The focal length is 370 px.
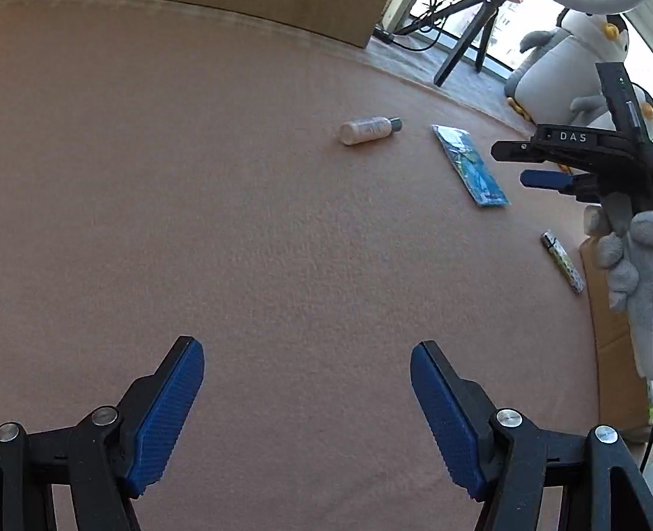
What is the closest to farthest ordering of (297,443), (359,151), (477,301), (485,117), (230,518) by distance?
(230,518) → (297,443) → (477,301) → (359,151) → (485,117)

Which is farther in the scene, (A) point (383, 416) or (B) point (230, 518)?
(A) point (383, 416)

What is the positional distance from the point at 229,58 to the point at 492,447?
371 mm

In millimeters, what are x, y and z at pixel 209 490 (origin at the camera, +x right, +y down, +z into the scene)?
(-56, 114, 151)

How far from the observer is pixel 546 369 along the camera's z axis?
0.275 metres

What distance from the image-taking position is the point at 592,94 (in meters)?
0.442

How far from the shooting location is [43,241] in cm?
17.0

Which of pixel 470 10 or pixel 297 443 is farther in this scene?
pixel 470 10

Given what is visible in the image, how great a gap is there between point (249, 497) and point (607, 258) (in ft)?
0.971

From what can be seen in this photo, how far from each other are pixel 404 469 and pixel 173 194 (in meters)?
0.226

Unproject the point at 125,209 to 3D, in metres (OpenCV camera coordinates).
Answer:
(-0.126, -0.034, 0.202)

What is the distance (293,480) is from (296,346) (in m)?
0.078

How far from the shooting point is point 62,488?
11.9cm

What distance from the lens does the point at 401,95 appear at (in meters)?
0.390

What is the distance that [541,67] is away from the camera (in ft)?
1.556

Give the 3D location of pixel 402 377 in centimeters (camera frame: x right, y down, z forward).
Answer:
(4.9, 7.1, 22.2)

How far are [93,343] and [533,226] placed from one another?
422 millimetres

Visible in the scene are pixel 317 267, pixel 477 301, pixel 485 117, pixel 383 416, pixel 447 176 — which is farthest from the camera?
pixel 485 117

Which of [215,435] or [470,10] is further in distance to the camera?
[470,10]

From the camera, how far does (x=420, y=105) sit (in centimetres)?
39.5

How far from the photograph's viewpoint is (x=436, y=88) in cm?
44.2

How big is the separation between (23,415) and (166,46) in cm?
34.1

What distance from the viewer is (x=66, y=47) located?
245mm
